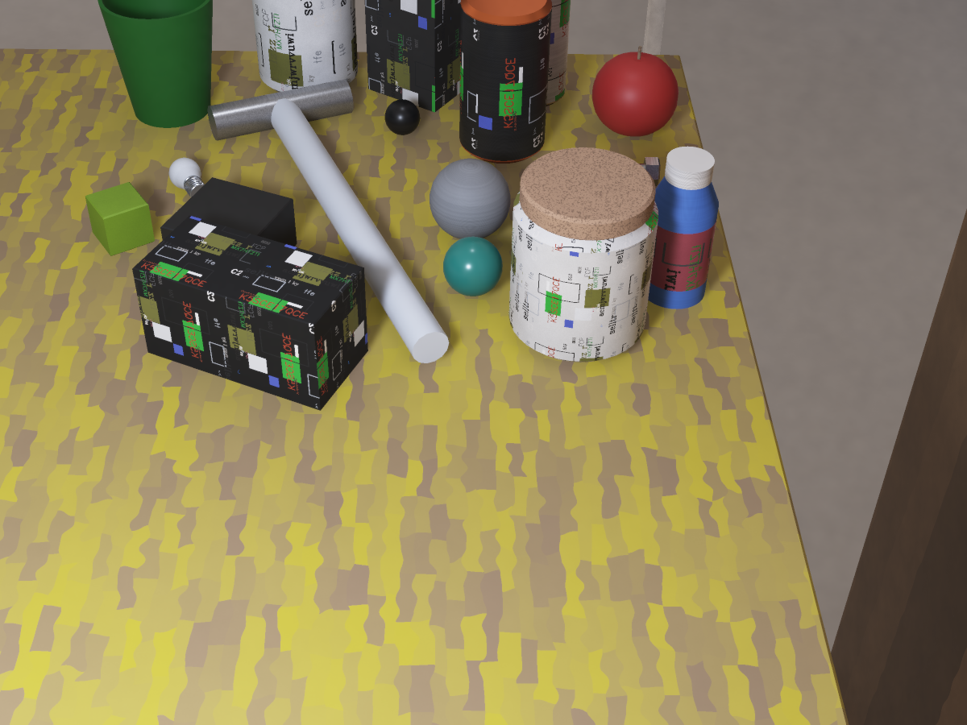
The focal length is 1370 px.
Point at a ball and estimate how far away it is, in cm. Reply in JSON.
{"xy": [470, 199], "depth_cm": 92.6}
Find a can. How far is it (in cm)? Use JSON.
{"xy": [504, 77], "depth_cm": 98.8}
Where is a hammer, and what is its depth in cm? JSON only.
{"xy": [337, 199], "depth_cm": 95.8}
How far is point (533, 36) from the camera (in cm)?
97.3
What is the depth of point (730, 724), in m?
0.669
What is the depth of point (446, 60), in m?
1.078
